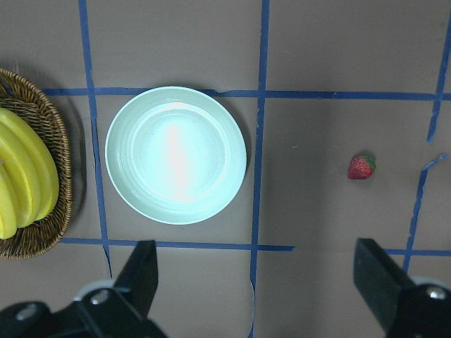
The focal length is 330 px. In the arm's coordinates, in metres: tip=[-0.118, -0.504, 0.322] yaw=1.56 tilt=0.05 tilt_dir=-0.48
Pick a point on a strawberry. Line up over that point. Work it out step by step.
Strawberry: pixel (362, 167)
Spot straight below the gripper: (249, 138)
Error right in the image ≈ 0.152 m
Error up in the image ≈ -0.035 m
Image right, in the arm's axes = (cos(yaw), sin(yaw)) = (cos(1.56), sin(1.56)) = (0.011, 1.000)
Image up, in the arm's axes = (-sin(yaw), cos(yaw)) = (-1.000, 0.011)
Move = error right × image right + error up × image up = 0.152 × (0.011, 1.000) + (-0.035) × (-1.000, 0.011) = (0.037, 0.152) m
Target = tip + move = (-0.118, -0.504) + (0.037, 0.152) = (-0.081, -0.352) m
Distance to move = √(0.037² + 0.152²) = 0.156 m
Lined up before the move (within 0.02 m)? 0.156 ≥ 0.02, so no
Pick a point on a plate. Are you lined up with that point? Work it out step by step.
Plate: pixel (176, 148)
Spot straight below the gripper: (249, 138)
Error right in the image ≈ -0.104 m
Error up in the image ≈ -0.012 m
Image right, in the arm's axes = (cos(yaw), sin(yaw)) = (cos(1.56), sin(1.56)) = (0.011, 1.000)
Image up, in the arm's axes = (-sin(yaw), cos(yaw)) = (-1.000, 0.011)
Move = error right × image right + error up × image up = -0.104 × (0.011, 1.000) + (-0.012) × (-1.000, 0.011) = (0.011, -0.104) m
Target = tip + move = (-0.118, -0.504) + (0.011, -0.104) = (-0.107, -0.608) m
Distance to move = √(0.011² + (-0.104)²) = 0.105 m
Lined up (within 0.02 m)? 0.105 ≥ 0.02, so no
